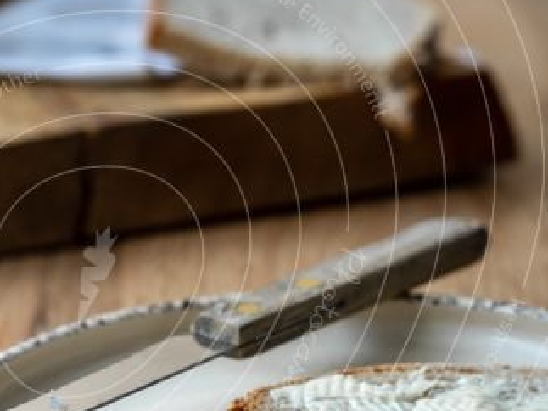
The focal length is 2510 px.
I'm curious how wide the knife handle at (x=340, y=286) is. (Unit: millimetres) 17 millimetres
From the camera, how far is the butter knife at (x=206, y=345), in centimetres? 69 centimetres
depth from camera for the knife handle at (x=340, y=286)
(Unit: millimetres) 718 millimetres
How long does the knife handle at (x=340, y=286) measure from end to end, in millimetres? 89 millimetres
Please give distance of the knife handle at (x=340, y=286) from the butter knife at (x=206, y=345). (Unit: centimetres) 5 centimetres
